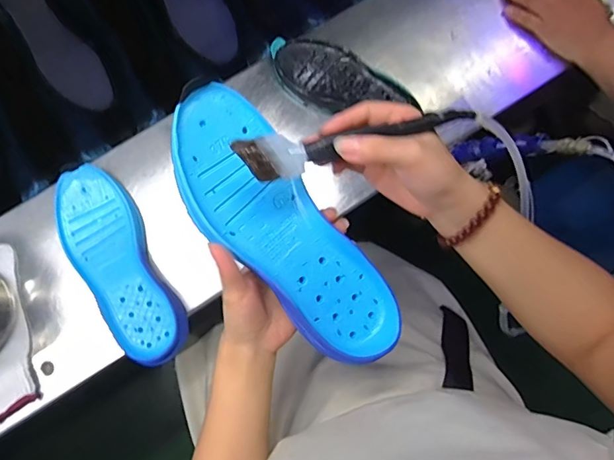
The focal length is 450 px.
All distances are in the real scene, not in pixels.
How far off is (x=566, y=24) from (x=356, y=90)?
0.968 ft

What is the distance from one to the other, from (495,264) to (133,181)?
0.426m

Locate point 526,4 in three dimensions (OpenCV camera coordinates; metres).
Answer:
(0.297, -0.309, 0.629)

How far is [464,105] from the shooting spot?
2.001 ft

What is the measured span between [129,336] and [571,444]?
42.4cm

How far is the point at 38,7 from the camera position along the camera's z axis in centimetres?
56.8

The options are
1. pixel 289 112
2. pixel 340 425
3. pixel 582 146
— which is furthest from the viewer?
pixel 289 112

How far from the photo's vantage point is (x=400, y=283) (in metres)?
0.595

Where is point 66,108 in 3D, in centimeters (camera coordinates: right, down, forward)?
(-34.0, -17.1, 60.5)

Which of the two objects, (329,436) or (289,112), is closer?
(329,436)

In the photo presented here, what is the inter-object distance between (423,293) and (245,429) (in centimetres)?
30.9

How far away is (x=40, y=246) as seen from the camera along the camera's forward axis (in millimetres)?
570

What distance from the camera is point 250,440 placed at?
368 millimetres

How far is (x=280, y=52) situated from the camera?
1.891 ft

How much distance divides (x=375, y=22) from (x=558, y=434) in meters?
0.546

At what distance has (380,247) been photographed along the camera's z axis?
73.1cm

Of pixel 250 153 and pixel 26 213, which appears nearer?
pixel 250 153

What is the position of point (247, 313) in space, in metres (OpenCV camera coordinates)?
(-0.047, 0.066, 0.351)

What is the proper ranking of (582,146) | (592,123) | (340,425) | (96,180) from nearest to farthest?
(340,425) → (582,146) → (96,180) → (592,123)

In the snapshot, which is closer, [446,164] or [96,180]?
[446,164]

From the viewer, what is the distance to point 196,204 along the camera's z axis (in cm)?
34.1

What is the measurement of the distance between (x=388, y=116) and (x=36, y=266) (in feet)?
1.617

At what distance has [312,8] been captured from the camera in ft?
2.247
